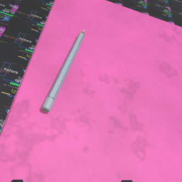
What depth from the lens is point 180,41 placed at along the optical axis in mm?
350

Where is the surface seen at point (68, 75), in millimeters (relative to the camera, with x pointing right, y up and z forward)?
(-27, 18, 225)

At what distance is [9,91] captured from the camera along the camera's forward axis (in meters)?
1.161

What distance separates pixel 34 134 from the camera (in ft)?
0.567

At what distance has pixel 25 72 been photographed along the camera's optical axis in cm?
20.8

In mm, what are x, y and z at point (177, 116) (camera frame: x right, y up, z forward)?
(102, -31, 247)

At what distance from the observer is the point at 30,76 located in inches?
8.13

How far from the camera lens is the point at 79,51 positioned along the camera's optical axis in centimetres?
25.5

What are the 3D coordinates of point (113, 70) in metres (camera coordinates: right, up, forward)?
(0.028, 0.026, 0.255)

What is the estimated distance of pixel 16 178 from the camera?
0.148m

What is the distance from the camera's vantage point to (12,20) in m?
1.519

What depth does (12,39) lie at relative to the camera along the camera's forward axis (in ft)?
4.609
